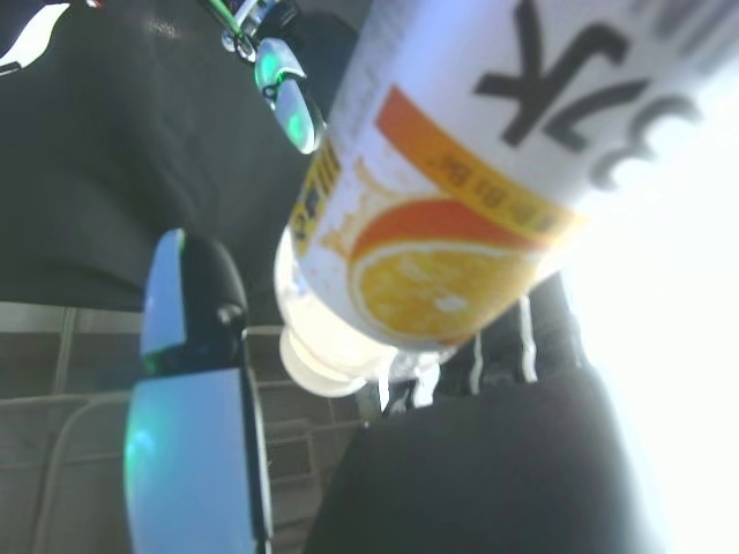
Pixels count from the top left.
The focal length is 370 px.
- Could you estimate how far the surface at [270, 157] is from the camera?
- Around 23.6 inches.
- Which one is closer to the lens, the surface at [74, 230] or the surface at [91, 124], in this image?
- The surface at [91, 124] is nearer the lens.
- Say whether the surface at [37, 68] sits closer to the lens than the surface at [64, 260] does. Write 1 for yes and 0 for no.
- 1
- depth from camera for the surface at [132, 224]
- The camera is 26.1 inches from the surface at [132, 224].
- Give the depth of the surface at [271, 354] relative to the camera.
- It's 90.1 inches away.
- Measure the straight-line distance from the surface at [270, 157] to the surface at [74, 230].
- About 16.1 inches, straight-line.
- Estimate the true distance between the surface at [64, 260] and the surface at [91, 124].
- That's roughly 13.4 inches.
